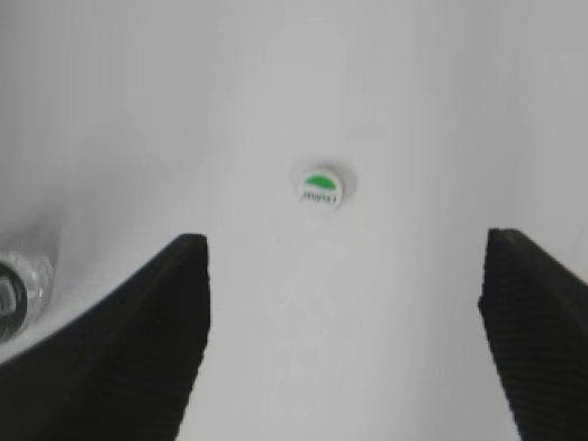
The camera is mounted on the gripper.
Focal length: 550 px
Prompt: what in-plane offset gets the end effector aligned with the bottle @ (12, 289) in the wrist cam view
[centimetres] Reply in plain English.
Response: 20.5 centimeters to the left and 14.4 centimeters down.

Prompt: How far does the hand have to reach forward to get level with the cap @ (319, 186)? [centimetres] Reply in plain English.
Response: Roughly 21.9 centimeters ahead of the tips.

Prompt: Figure out whether the cap @ (319, 186) lies left or right of the hand. Reply in plain English.
Response: Left for the cap @ (319, 186).

